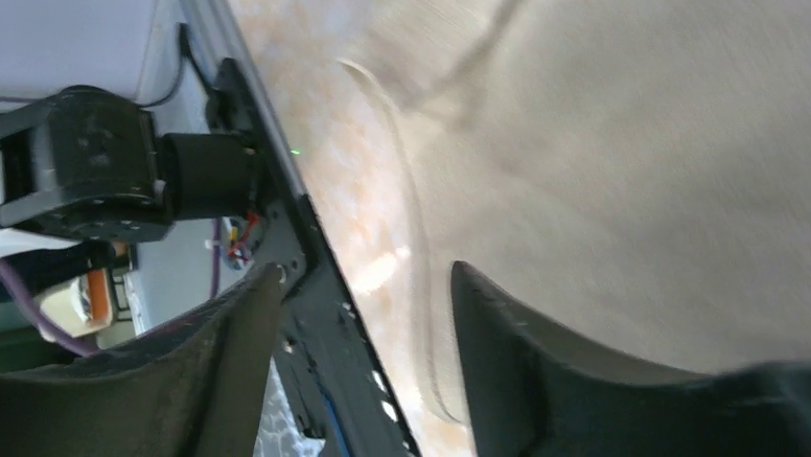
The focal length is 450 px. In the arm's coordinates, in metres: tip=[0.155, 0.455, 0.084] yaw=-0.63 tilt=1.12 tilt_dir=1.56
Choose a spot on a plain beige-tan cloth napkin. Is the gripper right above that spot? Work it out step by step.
Plain beige-tan cloth napkin: pixel (594, 85)
Spot straight below the gripper: (490, 253)
Error right in the picture ~ 0.045 m
Error up in the picture ~ 0.064 m
Picture right, in the arm's axes = (cos(yaw), sin(yaw)) = (cos(-0.63), sin(-0.63)) = (0.808, -0.589)
Picture up, in the arm's axes = (-sin(yaw), cos(yaw)) = (0.589, 0.808)
Move = error right * picture right + error up * picture up = 0.045 * (0.808, -0.589) + 0.064 * (0.589, 0.808) = (0.074, 0.025) m
Goal = tip + move = (0.155, 0.455) + (0.074, 0.025) = (0.229, 0.480) m
Length of the move = sqrt(0.074**2 + 0.025**2) = 0.078 m
Lined up (within 0.02 m)? 0.078 >= 0.02, so no
